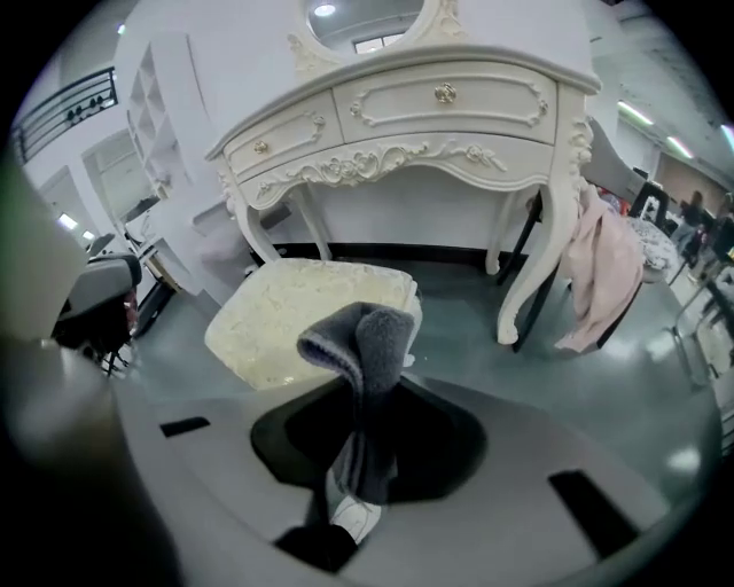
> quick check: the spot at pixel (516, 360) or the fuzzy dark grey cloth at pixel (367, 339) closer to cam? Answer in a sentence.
In the comparison between the spot at pixel (516, 360) and the fuzzy dark grey cloth at pixel (367, 339), the closer to the camera is the fuzzy dark grey cloth at pixel (367, 339).
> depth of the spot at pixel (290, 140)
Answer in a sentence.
The spot at pixel (290, 140) appears at a camera distance of 296 mm.
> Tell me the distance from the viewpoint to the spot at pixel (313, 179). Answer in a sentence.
Seen from the camera, the spot at pixel (313, 179) lies at a depth of 358 mm.
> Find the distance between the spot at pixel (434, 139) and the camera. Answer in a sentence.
The distance between the lens and the spot at pixel (434, 139) is 231 mm.
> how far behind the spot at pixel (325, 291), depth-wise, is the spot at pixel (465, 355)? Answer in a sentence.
In this image, the spot at pixel (465, 355) is behind the spot at pixel (325, 291) by roughly 295 mm.
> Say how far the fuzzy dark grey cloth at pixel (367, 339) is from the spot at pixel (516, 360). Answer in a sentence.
The vector from the fuzzy dark grey cloth at pixel (367, 339) to the spot at pixel (516, 360) has a length of 697 mm.
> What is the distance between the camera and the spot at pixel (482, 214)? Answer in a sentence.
As far as I can tell, the spot at pixel (482, 214) is 652 mm from the camera.
